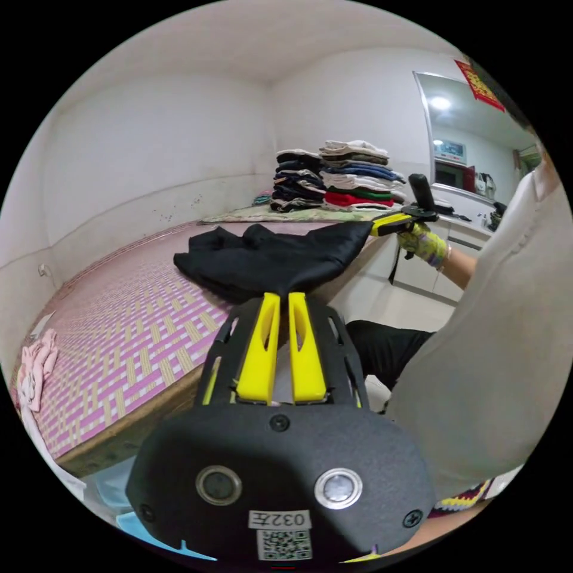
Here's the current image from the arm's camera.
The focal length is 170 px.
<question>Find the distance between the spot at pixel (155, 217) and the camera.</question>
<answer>139.1cm</answer>
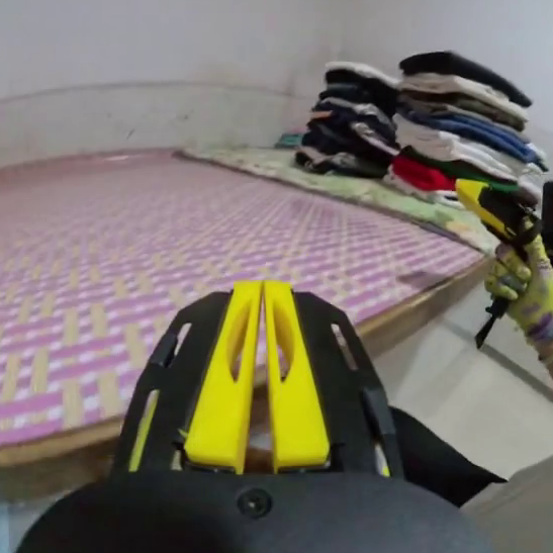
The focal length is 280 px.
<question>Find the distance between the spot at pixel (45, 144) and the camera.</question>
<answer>139.5cm</answer>
